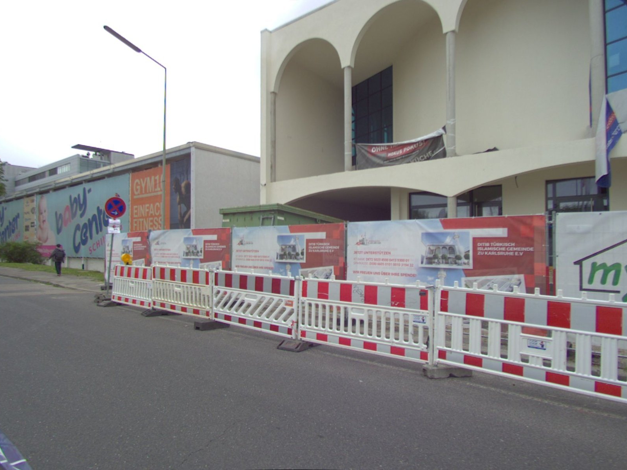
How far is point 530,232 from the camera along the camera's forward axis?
5.78m

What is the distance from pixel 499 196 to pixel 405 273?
10.9 m

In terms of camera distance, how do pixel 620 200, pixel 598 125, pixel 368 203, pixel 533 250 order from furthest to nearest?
1. pixel 368 203
2. pixel 620 200
3. pixel 598 125
4. pixel 533 250

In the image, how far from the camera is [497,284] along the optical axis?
602 centimetres

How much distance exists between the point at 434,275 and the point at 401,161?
9171 millimetres

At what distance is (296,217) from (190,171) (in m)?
12.4

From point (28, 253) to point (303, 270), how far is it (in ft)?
111

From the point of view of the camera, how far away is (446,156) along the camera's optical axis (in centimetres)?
1404

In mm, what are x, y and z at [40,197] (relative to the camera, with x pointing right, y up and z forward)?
(-27057, 3656, 37600)

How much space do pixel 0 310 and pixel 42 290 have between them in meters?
5.94

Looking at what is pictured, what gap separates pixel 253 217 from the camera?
12010mm

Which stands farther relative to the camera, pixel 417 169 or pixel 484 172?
pixel 417 169

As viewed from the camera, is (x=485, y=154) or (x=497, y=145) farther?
(x=497, y=145)

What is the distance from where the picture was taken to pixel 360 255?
299 inches

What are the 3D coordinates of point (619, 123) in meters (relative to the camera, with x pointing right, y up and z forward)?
(8.41, 2.98, 11.15)

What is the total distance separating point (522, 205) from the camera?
45.5 feet

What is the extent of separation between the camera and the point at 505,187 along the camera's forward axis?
1577cm

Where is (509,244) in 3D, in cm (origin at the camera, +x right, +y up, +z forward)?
(288, -14, 590)

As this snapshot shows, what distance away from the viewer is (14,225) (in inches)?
1678

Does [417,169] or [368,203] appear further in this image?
[368,203]

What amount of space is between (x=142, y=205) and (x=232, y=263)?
18885 millimetres

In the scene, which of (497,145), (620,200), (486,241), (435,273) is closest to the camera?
(486,241)

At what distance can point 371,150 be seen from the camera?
51.8 feet
